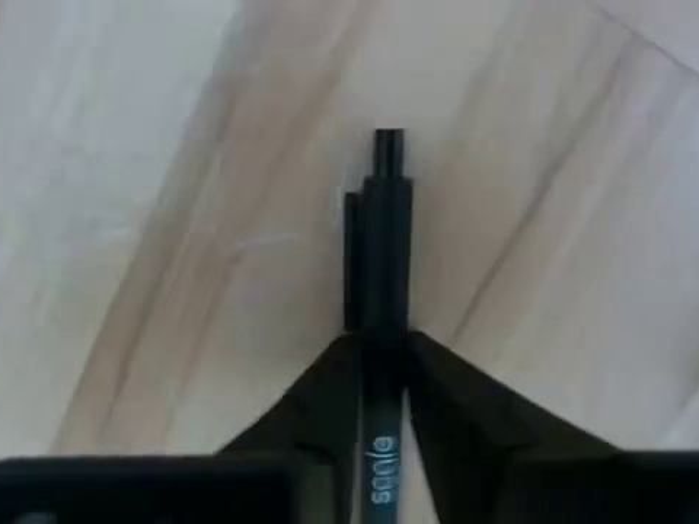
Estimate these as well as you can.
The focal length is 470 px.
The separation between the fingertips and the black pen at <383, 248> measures 1.6 inches.
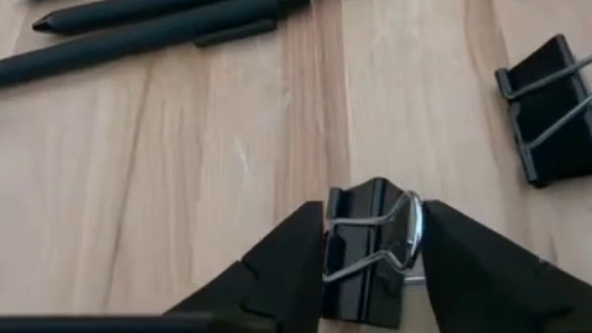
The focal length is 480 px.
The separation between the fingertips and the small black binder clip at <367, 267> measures 0.4 inches.
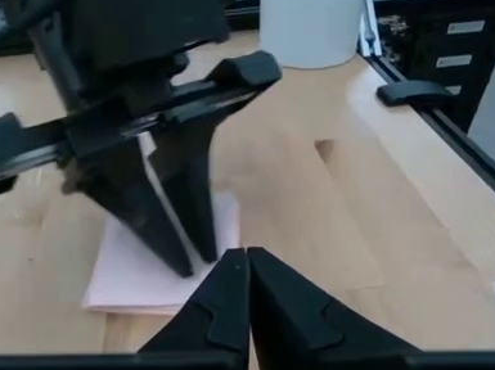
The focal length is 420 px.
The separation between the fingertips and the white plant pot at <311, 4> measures 12.7 inches.
